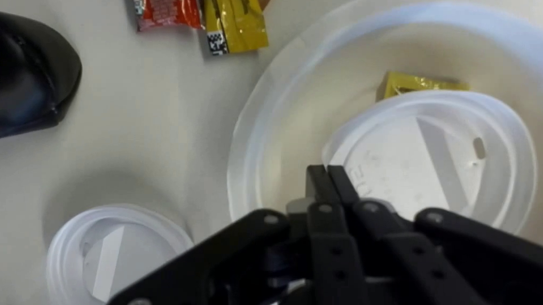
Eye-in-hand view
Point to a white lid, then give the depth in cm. x=394, y=165, 20.1 cm
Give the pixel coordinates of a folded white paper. I can't find the folded white paper in this picture.
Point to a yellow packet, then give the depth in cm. x=418, y=83, 18.9 cm
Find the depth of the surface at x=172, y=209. That's 22.5 cm.
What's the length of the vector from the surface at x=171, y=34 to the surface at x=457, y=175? 16.1 cm or so.
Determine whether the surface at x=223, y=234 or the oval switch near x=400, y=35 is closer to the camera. I can't spot any oval switch.
